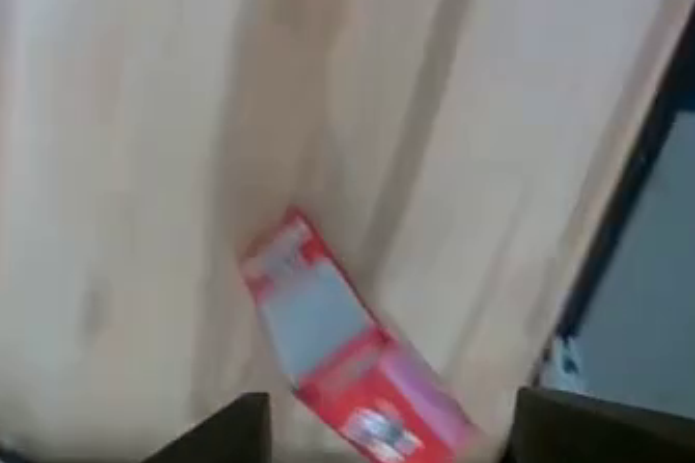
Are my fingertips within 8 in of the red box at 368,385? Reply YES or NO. YES
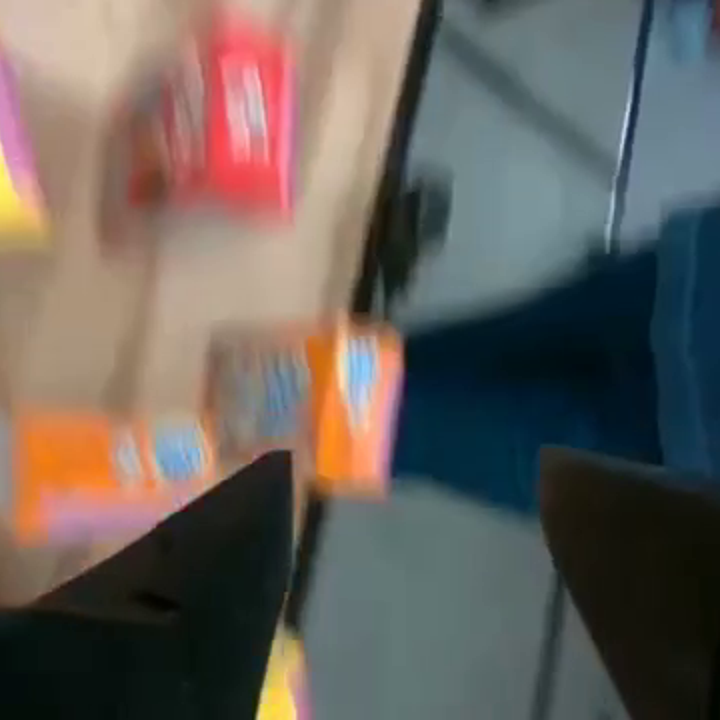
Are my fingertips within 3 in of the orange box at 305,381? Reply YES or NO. NO
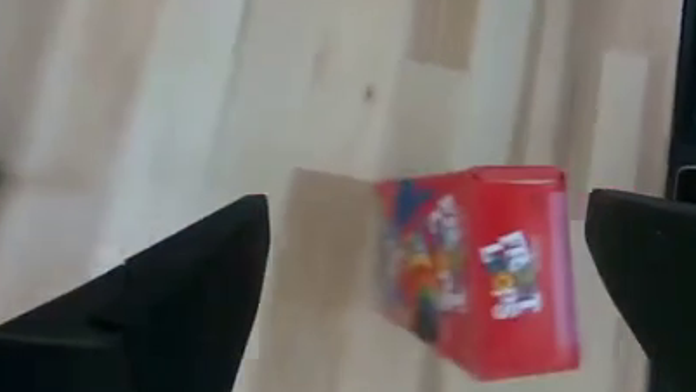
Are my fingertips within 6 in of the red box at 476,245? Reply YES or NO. YES
